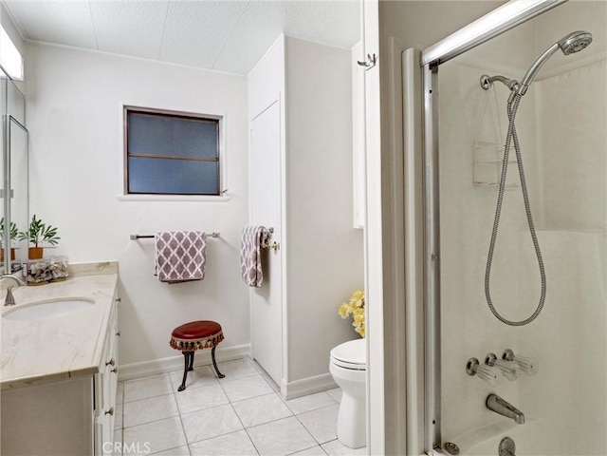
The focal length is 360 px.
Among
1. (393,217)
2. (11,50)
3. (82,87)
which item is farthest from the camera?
(82,87)

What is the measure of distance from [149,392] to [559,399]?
2.39m

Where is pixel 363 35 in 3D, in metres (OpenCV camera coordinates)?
(0.23, -0.72, 1.34)

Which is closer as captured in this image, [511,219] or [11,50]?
[511,219]

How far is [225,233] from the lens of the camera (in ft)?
9.62

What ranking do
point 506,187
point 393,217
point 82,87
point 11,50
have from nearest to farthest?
point 393,217 < point 506,187 < point 11,50 < point 82,87

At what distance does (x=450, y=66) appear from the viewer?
1334mm

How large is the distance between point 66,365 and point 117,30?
217 cm

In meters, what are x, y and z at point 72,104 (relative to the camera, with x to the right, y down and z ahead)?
(-1.62, -0.87, 2.49)

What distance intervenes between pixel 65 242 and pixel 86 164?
1.86 ft

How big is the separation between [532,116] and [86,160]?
109 inches

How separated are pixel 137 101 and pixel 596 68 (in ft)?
9.06

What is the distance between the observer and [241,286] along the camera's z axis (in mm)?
3016

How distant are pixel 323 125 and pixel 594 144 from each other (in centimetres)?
149

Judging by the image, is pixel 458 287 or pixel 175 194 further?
pixel 175 194

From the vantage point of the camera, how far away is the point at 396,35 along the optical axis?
4.20ft

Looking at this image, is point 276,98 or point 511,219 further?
point 276,98

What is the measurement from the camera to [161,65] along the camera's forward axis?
2.73 m

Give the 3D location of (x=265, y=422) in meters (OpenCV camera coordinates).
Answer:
(-0.23, 1.14, 2.09)

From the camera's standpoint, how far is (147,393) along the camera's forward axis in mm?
2434

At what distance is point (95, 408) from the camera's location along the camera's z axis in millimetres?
1066

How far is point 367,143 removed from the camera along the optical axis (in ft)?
4.41

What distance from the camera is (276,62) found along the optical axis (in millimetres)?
2445
